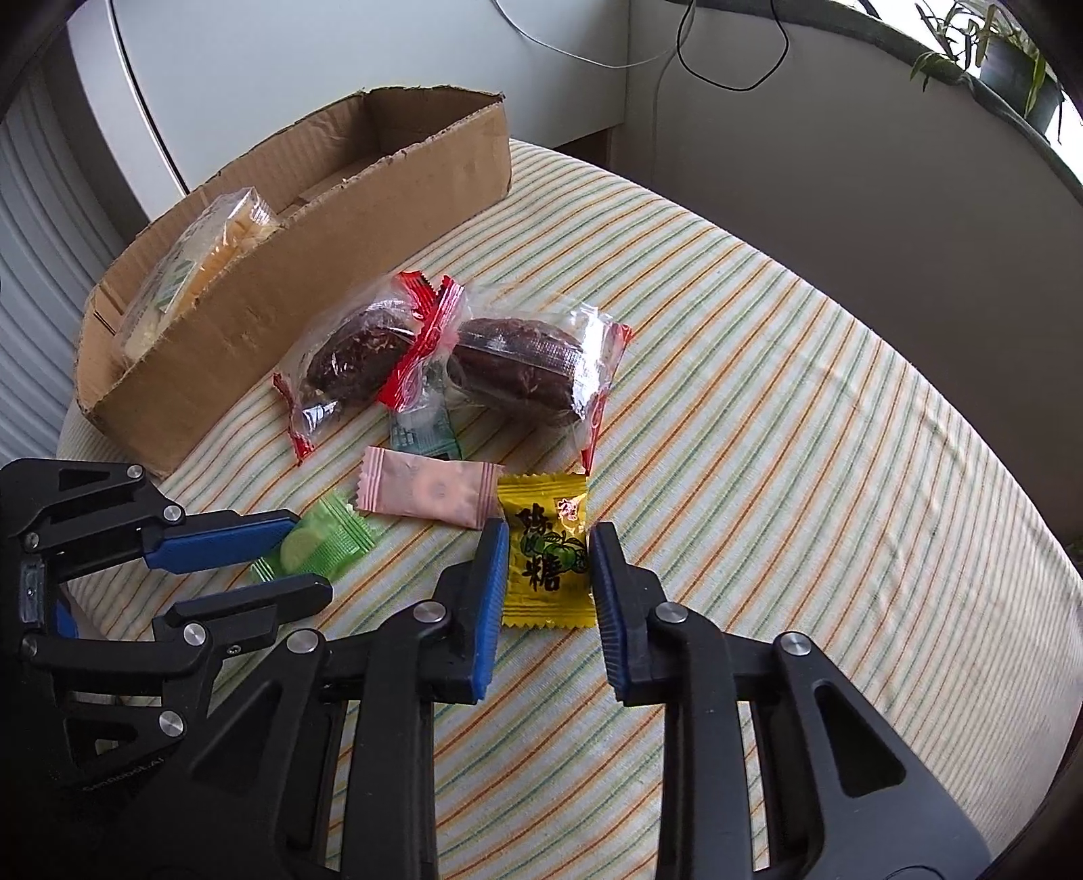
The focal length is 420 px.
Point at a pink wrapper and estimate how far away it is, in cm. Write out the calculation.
Pixel: (429, 495)
Endpoints: (424, 519), (433, 458)
Size in the image = sqrt((433 - 424)^2 + (519 - 458)^2) = 62 px
Actual size: about 2.0 cm
Distance = focal length * actual size / size in the image = 420 * 2.0 / 62 = 13.5 cm
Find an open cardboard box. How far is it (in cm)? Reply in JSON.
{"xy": [353, 224], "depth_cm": 15.0}
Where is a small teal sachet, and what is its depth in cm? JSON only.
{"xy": [424, 429], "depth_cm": 14.1}
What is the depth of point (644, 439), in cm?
14.4
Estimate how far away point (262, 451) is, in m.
0.14
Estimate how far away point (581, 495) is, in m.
0.12
